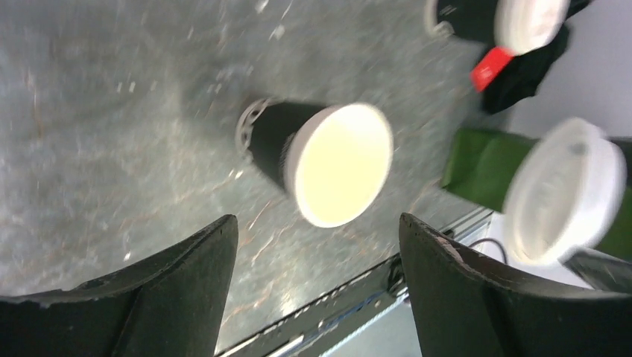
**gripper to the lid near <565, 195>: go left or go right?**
right

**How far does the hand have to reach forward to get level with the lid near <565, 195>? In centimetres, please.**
2cm

